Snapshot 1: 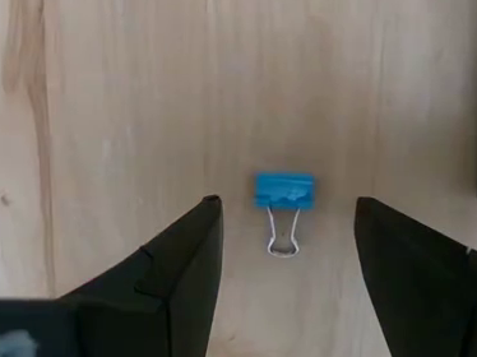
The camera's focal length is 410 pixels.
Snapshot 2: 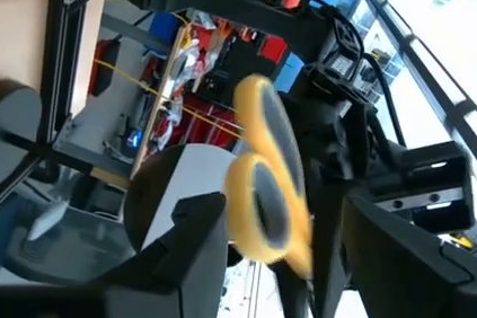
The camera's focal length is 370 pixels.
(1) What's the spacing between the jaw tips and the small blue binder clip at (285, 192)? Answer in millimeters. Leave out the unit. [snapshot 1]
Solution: 7
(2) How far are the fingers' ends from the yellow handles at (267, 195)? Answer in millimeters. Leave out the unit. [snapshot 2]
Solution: 40
